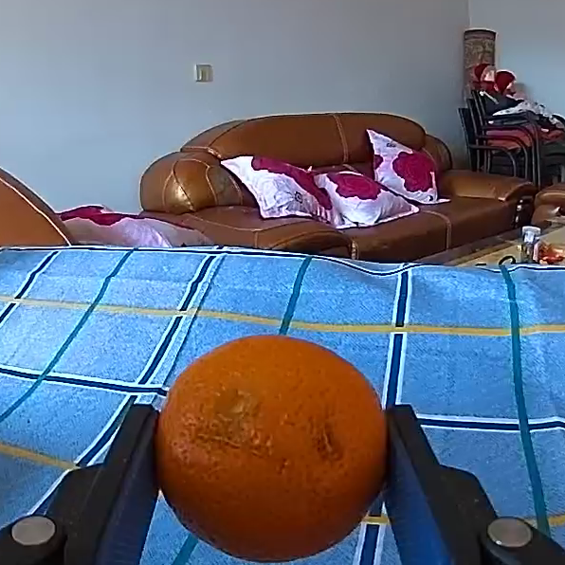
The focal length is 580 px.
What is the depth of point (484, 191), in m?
3.212
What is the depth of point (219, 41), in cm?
283.7
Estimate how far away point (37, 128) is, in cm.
233.2
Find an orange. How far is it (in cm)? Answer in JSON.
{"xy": [271, 429], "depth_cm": 9.7}
